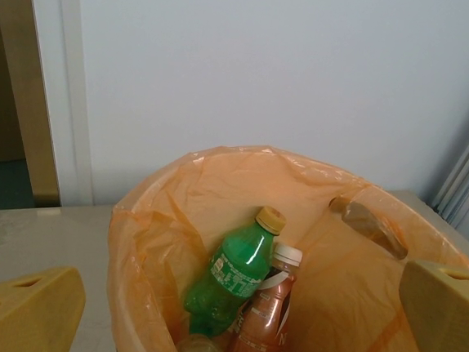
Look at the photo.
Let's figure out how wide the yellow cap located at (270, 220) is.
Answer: 31 mm
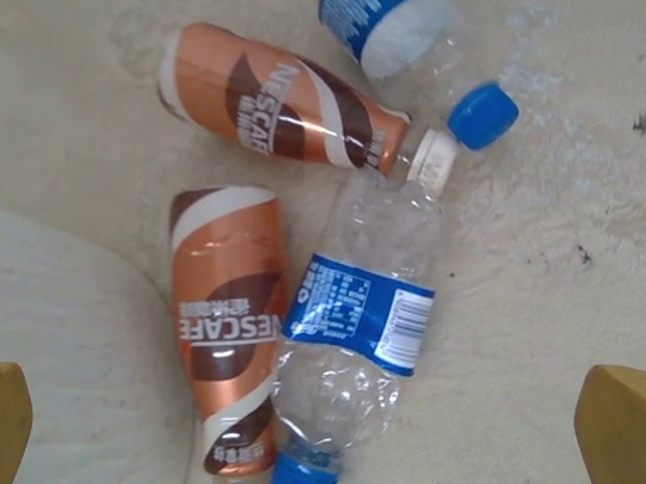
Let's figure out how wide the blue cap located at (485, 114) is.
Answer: 29 mm
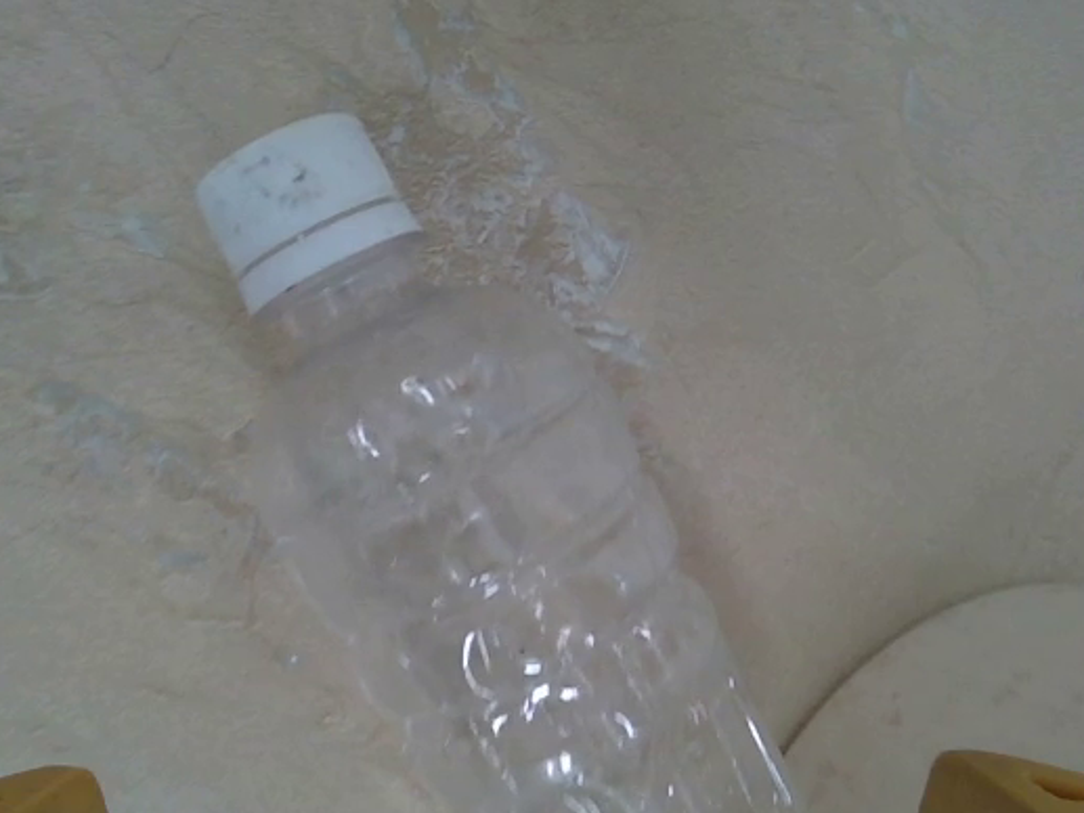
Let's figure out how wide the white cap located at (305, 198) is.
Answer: 28 mm
